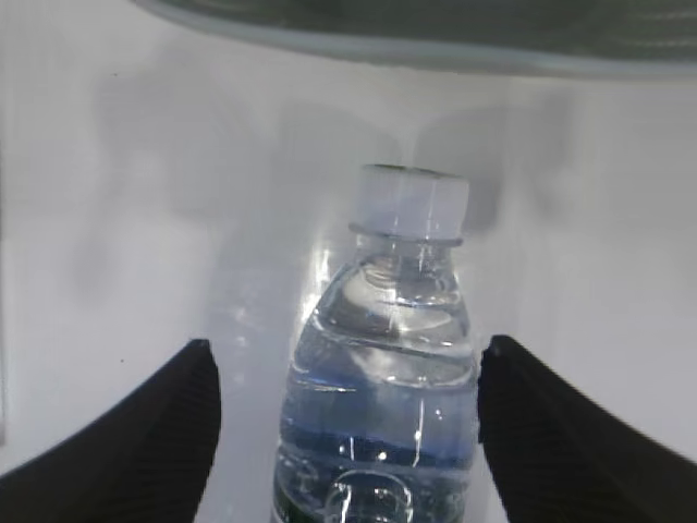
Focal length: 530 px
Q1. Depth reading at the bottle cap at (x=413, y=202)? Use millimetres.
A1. 143 mm

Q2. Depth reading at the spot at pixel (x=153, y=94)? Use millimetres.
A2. 185 mm

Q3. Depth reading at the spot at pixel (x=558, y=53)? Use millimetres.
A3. 171 mm

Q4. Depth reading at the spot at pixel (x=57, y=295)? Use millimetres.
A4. 201 mm

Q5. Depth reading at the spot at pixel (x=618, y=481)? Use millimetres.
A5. 66 mm

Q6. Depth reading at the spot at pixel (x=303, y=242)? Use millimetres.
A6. 190 mm

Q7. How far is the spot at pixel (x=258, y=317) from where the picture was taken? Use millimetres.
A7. 196 mm

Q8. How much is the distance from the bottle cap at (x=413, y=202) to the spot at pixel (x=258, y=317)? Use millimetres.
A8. 83 mm

